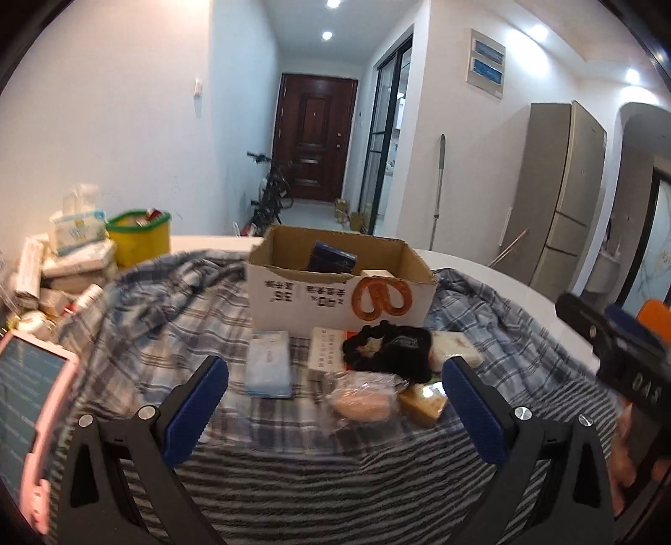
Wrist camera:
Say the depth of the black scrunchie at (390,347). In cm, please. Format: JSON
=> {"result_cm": 23}
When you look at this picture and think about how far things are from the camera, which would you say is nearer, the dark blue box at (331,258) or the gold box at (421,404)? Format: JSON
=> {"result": "gold box"}
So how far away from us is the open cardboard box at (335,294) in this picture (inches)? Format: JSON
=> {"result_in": 11}
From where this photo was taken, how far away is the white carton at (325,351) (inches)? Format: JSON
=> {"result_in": 10}
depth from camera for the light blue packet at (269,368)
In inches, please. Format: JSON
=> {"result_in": 9}
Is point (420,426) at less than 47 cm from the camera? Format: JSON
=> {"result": true}
